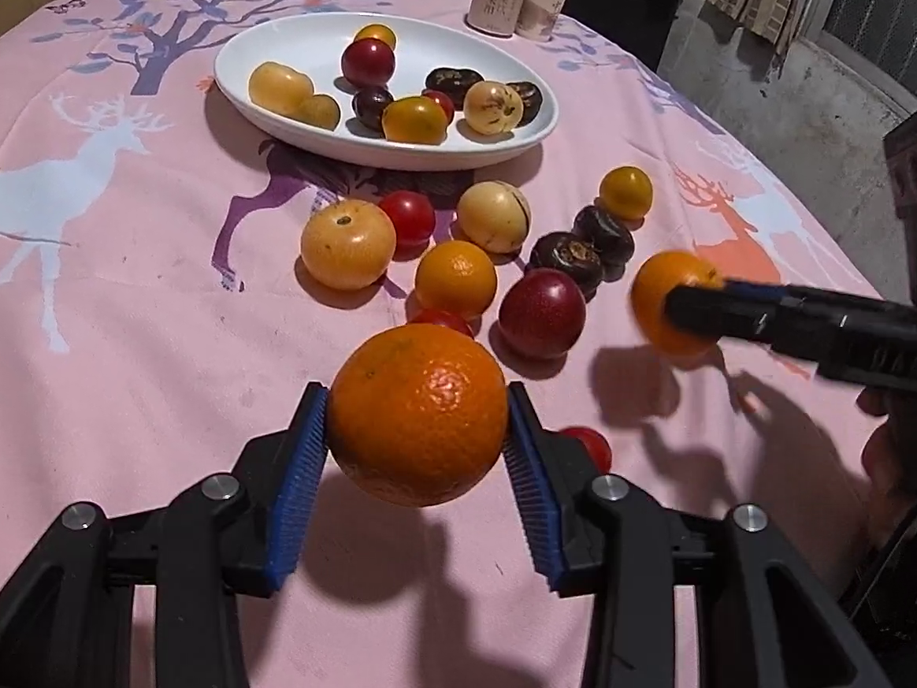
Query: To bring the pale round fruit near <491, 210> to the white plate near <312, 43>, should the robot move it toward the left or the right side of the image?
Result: Left
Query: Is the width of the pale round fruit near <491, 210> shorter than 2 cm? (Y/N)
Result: N
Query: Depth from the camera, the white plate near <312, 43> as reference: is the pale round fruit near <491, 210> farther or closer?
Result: Closer
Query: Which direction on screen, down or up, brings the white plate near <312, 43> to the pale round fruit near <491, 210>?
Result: Down
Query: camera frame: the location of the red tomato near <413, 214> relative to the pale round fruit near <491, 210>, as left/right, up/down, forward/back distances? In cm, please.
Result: 4.0 cm to the left, 0.3 cm down, 0.7 cm back
